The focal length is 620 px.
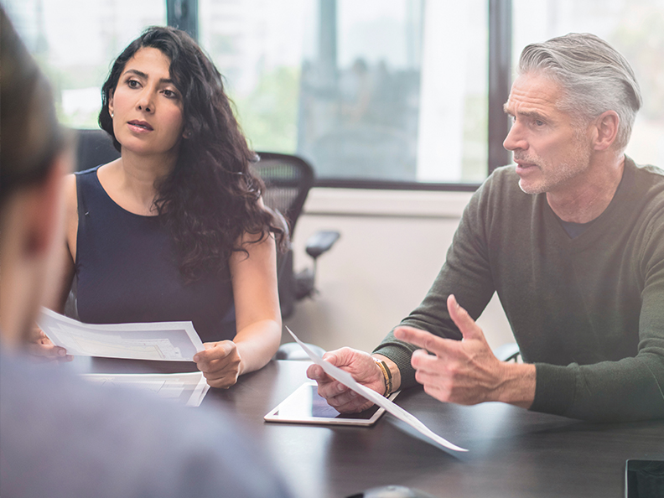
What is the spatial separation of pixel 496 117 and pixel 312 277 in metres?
1.30

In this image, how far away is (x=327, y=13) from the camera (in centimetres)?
324

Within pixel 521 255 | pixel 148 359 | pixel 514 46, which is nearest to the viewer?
pixel 148 359

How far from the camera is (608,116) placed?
51.3 inches

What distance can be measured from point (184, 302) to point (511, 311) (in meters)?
0.74

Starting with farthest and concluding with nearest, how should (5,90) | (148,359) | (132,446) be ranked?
(148,359), (5,90), (132,446)

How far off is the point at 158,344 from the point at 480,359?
53 cm

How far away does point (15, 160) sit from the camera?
323mm

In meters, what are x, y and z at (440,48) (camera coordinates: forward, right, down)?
(3.21, 0.56, -1.03)

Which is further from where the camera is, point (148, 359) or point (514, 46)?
point (514, 46)

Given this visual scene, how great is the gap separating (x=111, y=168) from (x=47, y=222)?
128 cm

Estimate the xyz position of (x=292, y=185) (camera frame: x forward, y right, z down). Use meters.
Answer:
(2.35, -0.15, -0.24)

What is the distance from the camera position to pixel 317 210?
327cm

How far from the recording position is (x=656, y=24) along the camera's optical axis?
297 centimetres

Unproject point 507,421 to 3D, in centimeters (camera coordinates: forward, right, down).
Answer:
(92, 26, 25)

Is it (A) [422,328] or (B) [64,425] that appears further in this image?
(A) [422,328]

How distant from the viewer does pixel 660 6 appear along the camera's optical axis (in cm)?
295

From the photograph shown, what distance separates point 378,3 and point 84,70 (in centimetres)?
155

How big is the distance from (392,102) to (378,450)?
2679mm

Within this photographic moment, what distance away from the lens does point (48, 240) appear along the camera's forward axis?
1.06ft

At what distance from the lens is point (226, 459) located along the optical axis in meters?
0.26

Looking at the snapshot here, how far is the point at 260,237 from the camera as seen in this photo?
4.73 ft

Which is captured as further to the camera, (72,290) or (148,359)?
(72,290)
